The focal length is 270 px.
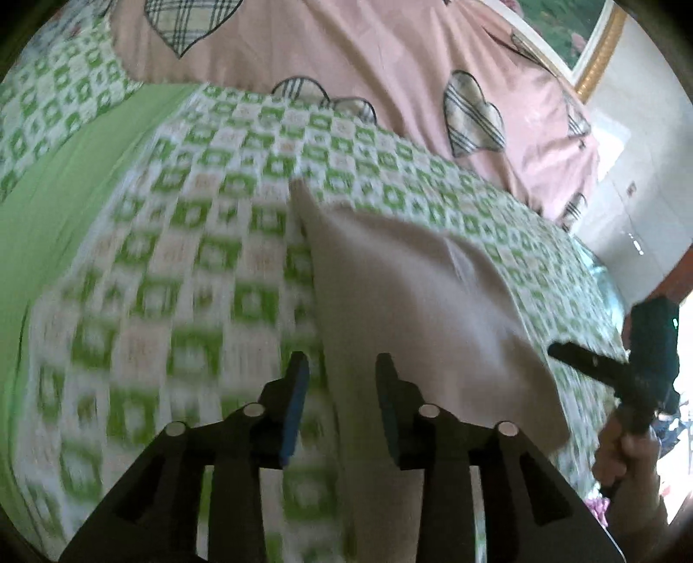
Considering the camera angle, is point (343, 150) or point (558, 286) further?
point (558, 286)

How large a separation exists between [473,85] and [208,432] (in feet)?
2.03

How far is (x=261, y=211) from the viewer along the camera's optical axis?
26.3 cm

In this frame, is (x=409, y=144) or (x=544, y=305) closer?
(x=544, y=305)

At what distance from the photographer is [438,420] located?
7.2 centimetres

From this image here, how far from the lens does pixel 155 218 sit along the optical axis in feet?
0.69

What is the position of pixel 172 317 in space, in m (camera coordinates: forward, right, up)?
(0.172, -0.127, -0.020)

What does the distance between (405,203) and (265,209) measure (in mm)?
204

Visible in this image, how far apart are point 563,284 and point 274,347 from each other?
0.60 m

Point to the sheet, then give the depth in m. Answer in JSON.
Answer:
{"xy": [173, 260], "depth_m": 0.198}

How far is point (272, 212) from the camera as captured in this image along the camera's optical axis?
26.7 centimetres

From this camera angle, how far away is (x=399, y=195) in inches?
14.44

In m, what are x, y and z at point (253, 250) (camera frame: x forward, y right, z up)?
(0.235, -0.081, 0.037)

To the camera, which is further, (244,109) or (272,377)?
(244,109)

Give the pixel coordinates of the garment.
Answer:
(412, 295)

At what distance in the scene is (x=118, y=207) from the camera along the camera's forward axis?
0.20 metres

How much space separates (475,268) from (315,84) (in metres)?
0.40

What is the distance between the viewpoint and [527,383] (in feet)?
0.65

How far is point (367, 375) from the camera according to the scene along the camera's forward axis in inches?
6.24
